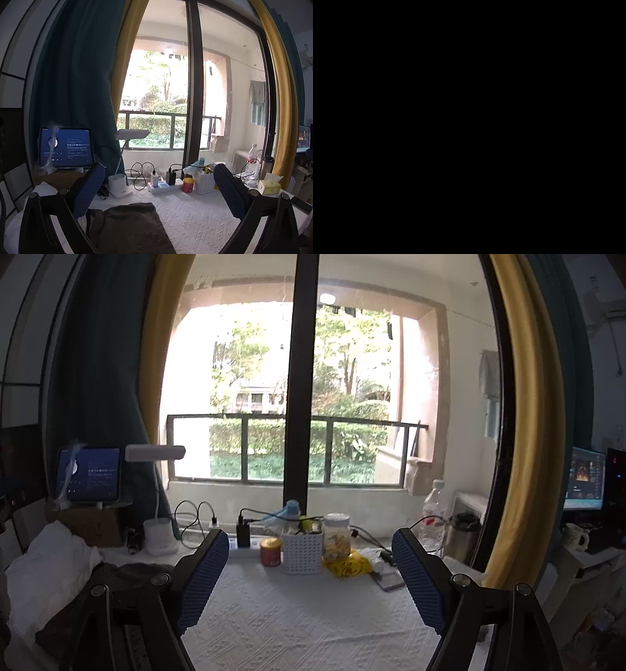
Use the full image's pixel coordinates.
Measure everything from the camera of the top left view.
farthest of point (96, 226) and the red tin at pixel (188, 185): red tin at pixel (188, 185)
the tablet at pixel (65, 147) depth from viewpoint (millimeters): 419
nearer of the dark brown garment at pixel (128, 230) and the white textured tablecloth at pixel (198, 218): dark brown garment
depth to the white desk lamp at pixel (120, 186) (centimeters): 53.8
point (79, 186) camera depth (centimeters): 7.4
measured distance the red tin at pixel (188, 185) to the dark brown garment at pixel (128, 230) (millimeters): 364
